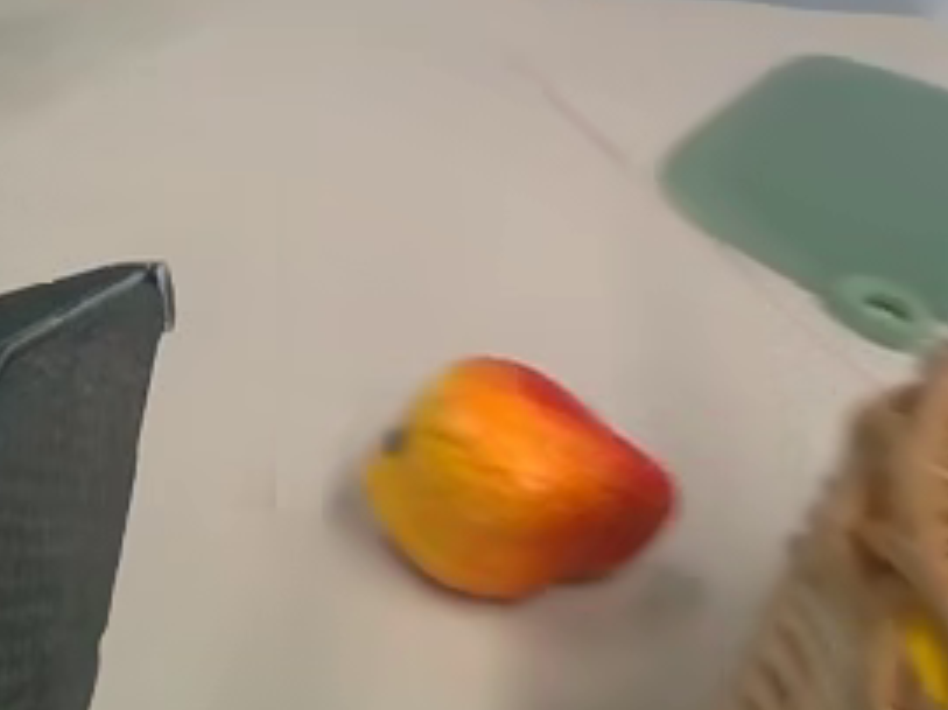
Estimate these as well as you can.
How wide must the gripper open to fit around the small fruit? Roughly is fine.
Approximately 60 millimeters.
From where this photo was taken, how far away is the small fruit? Roughly is fine.
Approximately 296 millimeters.
